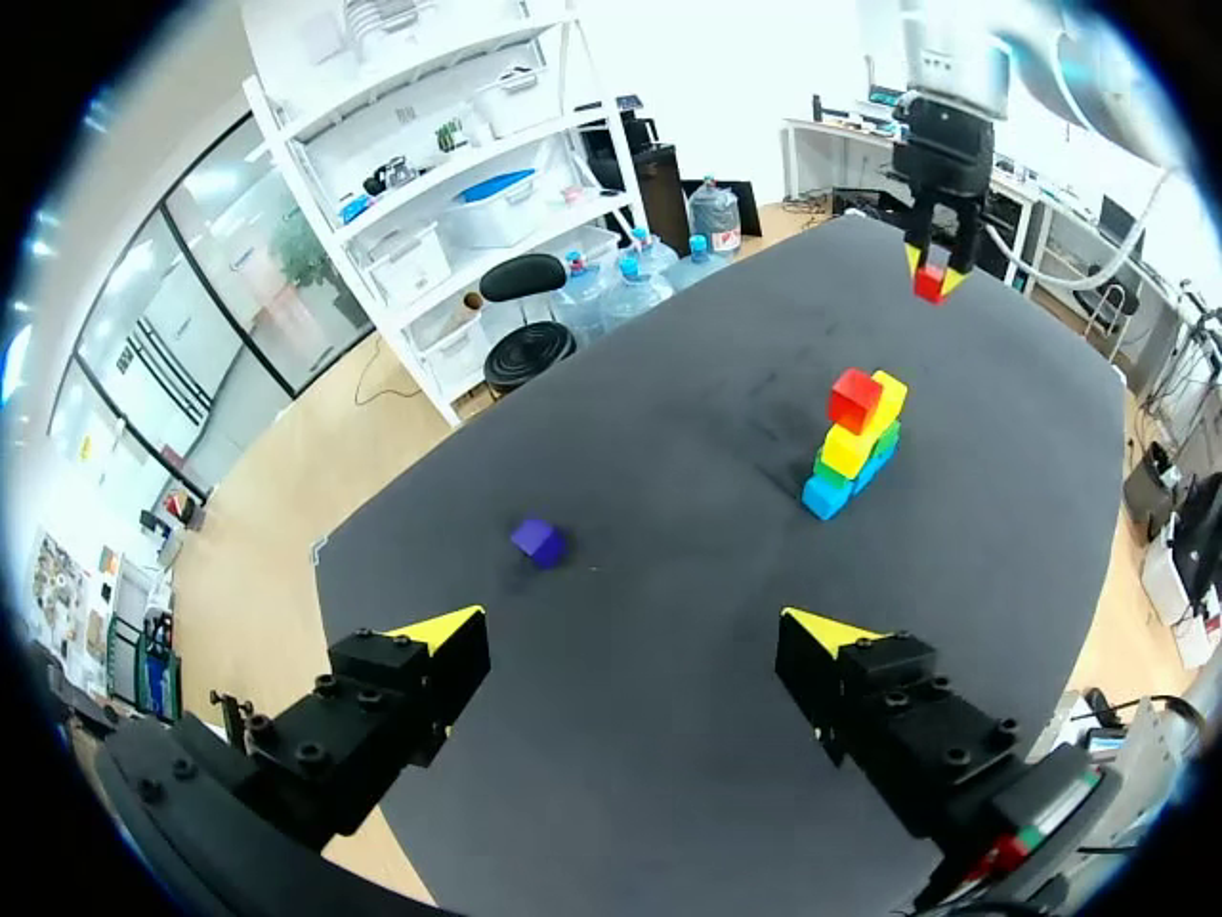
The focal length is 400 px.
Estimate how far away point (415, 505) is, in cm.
42.1
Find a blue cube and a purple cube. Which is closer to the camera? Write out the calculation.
Blue cube: pixel (825, 497), depth: about 29.9 cm
Purple cube: pixel (537, 535), depth: about 33.4 cm
Comparison: 29.9 < 33.4
Closer: blue cube
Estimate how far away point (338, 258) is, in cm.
90.7
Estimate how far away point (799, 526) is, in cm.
31.8
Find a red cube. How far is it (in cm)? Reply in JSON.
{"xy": [854, 392], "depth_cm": 24.1}
